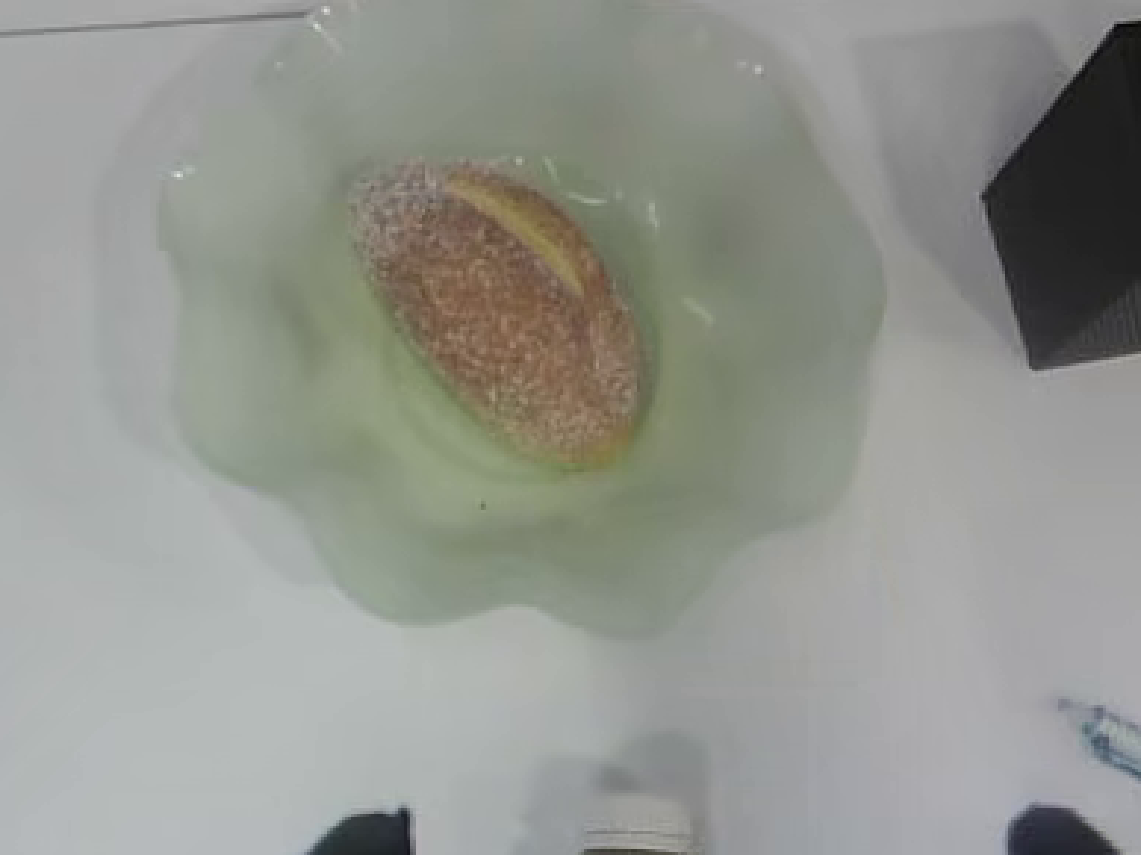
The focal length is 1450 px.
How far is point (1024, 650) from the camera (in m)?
0.495
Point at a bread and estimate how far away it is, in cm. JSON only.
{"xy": [493, 284], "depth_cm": 42.5}
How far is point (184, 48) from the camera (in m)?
0.493
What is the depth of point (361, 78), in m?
0.456
